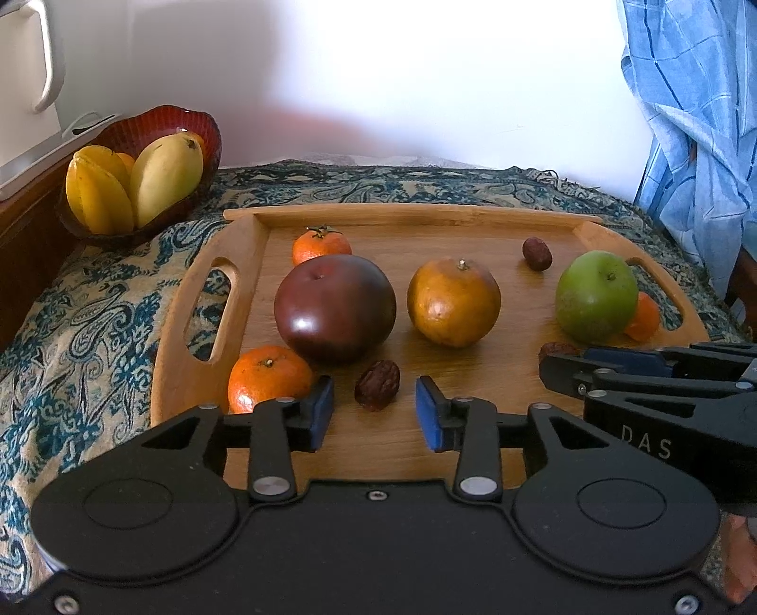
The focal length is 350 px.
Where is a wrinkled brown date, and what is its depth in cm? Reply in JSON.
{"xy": [377, 387], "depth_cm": 16.4}
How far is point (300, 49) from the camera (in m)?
0.43
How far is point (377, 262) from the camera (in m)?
0.27
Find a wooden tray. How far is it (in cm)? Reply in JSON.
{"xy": [366, 445], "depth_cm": 15.9}
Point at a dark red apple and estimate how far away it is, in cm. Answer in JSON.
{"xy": [335, 306], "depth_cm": 17.0}
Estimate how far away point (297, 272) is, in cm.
18.3
